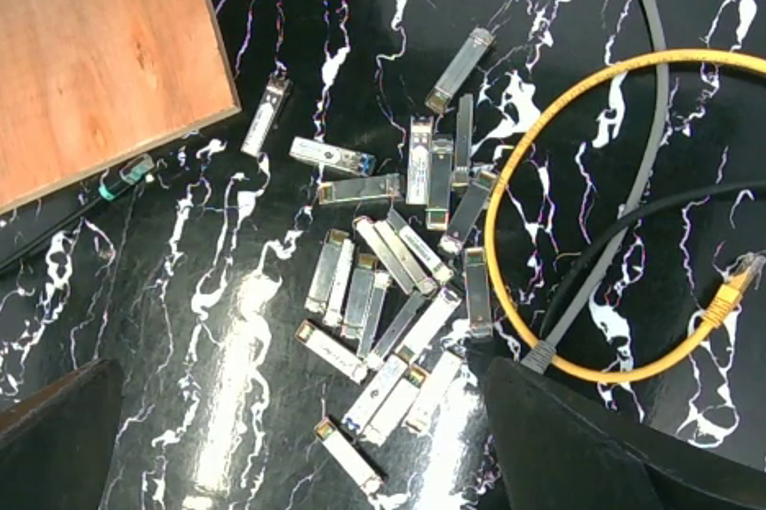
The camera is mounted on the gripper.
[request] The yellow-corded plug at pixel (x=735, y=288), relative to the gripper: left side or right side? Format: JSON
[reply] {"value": "right"}
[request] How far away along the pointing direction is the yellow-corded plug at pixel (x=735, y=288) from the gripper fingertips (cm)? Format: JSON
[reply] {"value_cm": 14.0}
